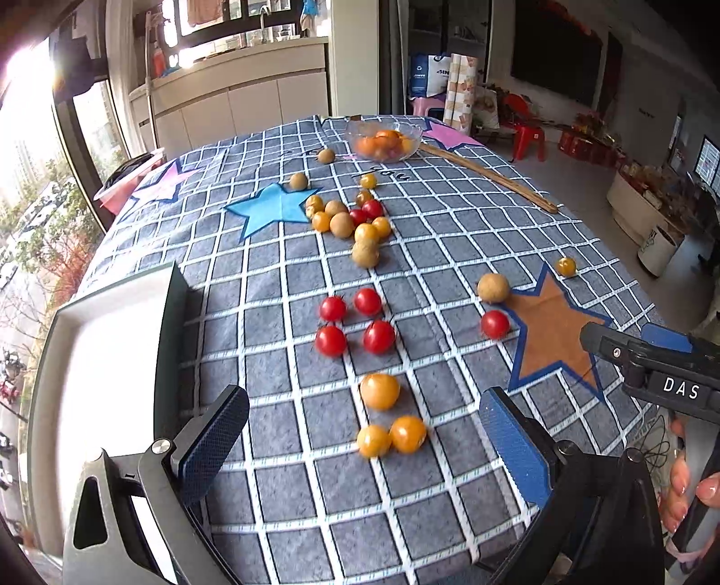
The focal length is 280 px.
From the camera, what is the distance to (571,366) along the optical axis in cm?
18.0

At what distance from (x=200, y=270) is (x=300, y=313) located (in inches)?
5.19

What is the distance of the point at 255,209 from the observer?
31.9 centimetres

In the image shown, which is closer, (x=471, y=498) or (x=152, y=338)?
(x=471, y=498)

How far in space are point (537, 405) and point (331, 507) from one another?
0.155m

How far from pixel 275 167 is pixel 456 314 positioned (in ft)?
1.177

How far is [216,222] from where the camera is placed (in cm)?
30.5

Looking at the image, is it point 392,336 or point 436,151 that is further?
point 436,151

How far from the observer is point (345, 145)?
0.436 metres

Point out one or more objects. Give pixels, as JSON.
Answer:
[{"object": "white rectangular tray", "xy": [58, 342]}]

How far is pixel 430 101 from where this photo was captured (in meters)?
1.364

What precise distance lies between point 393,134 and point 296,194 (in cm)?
17.8

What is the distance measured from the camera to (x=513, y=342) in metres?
0.199

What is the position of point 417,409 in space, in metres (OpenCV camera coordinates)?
(0.035, 0.066, 0.170)

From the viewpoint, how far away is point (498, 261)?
10.13 inches

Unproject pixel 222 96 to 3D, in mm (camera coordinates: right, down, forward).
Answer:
(-781, -1179, 1062)

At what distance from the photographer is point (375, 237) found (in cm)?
25.5

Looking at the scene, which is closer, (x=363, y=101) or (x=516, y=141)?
(x=363, y=101)
